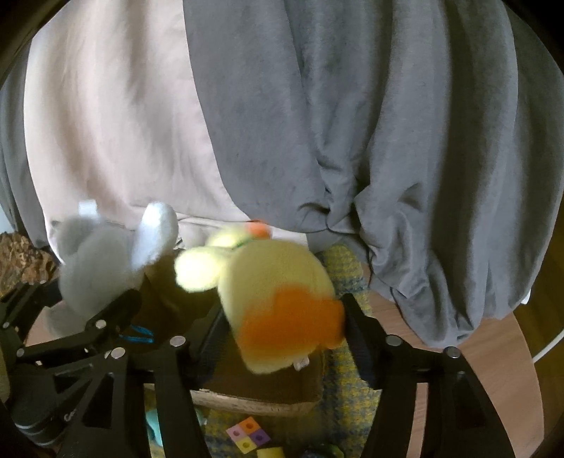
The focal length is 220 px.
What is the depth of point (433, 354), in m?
0.063
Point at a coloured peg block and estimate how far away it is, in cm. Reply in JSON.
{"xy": [247, 425], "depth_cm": 18.6}
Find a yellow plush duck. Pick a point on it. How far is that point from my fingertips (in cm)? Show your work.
Where the fingertips would meet: pixel (286, 301), depth ≈ 12.9 cm
Yellow plush duck: pixel (282, 309), depth ≈ 9.0 cm
Forward = object depth - fingertip depth = 9.0 - 12.9 = -3.9 cm
Right of the fingertips ≈ -0.2 cm
Down from the fingertips ≈ -0.8 cm
Straight-line distance = sqrt(forward^2 + right^2 + down^2) = sqrt((-3.9)^2 + (-0.2)^2 + (-0.8)^2) = 4.0 cm
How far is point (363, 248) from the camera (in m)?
0.444
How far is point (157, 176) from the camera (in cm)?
29.2
